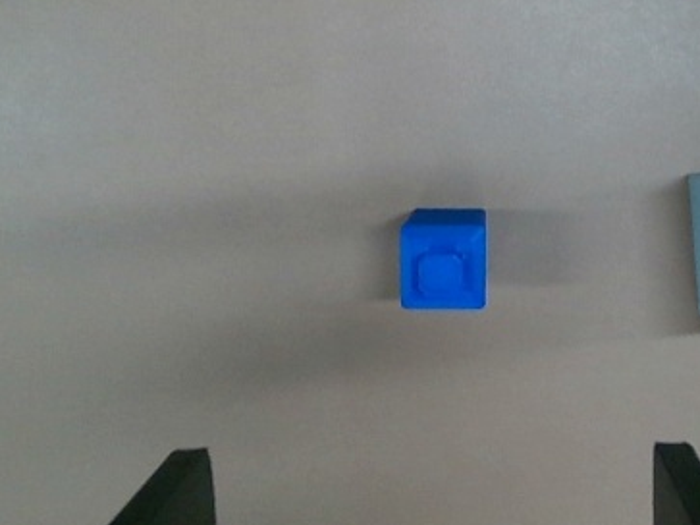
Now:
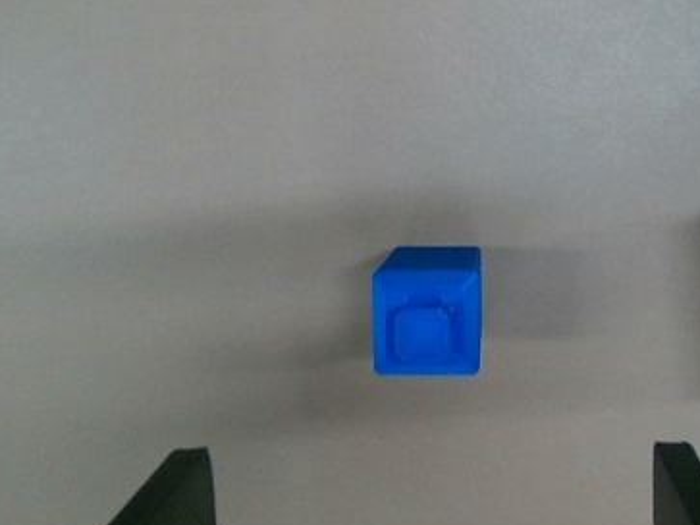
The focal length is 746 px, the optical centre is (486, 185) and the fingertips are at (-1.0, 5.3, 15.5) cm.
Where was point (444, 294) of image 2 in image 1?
[458, 244]
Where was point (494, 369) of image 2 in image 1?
[496, 307]
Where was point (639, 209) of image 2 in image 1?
[617, 178]
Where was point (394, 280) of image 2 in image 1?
[417, 234]
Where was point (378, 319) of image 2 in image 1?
[404, 264]
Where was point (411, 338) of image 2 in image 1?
[432, 278]
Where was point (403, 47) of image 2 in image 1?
[422, 42]
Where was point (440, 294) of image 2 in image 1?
[455, 244]
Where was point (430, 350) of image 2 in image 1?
[447, 288]
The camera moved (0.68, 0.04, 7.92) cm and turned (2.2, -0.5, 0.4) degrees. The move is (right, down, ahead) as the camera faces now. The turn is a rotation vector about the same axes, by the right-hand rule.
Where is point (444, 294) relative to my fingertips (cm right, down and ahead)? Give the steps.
Same point in image 1: (458, 244)
Lens distortion: small
Without the rotation = (458, 244) rotated by (-2.2, 0.5, -0.4) degrees = (465, 273)
Shift in x = 465 − 444 = 21 px
Pixels from centre = 465 − 486 = -21 px
Depth = (focal length × move right − pixels from centre × move ahead) / shift = (746 × 0.68 − (-21) × 7.92) / 21 = (507.28 − (-166.32)) / 21 = 673.6 / 21 = 32.1 cm
Right of the camera = (x − centre x) × depth / focal length = (444 − 486) × 32.1 / 746 = -1.8 cm
Down from the camera = (y − centre y) × depth / focal length = (294 − 185) × 32.1 / 746 = 4.7 cm
From the fingertips = (right, down, depth) − fingertips = (-1.8, 4.7, 32.1) − (-1.0, 5.3, 15.5) = (-0.8, -0.6, 16.6) cm
Between the fingers? no
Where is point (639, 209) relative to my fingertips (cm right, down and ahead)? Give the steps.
Same point in image 1: (617, 178)
Lens distortion: small
Without the rotation = (617, 178) rotated by (-2.2, 0.5, -0.4) degrees = (624, 206)
Shift in x = 624 − 639 = -15 px
Pixels from centre = 624 − 486 = 138 px
Depth = (focal length × move right − pixels from centre × move ahead) / shift = (746 × 0.68 − 138 × 7.92) / (-15) = (507.28 − 1092.96) / (-15) = -585.68 / (-15) = 39.0 cm
Right of the camera = (x − centre x) × depth / focal length = (639 − 486) × 39.0 / 746 = 8.0 cm
Down from the camera = (y − centre y) × depth / focal length = (209 − 185) × 39.0 / 746 = 1.3 cm
From the fingertips = (right, down, depth) − fingertips = (8.0, 1.3, 39.0) − (-1.0, 5.3, 15.5) = (9.0, -4.0, 23.5) cm
Between the fingers? no
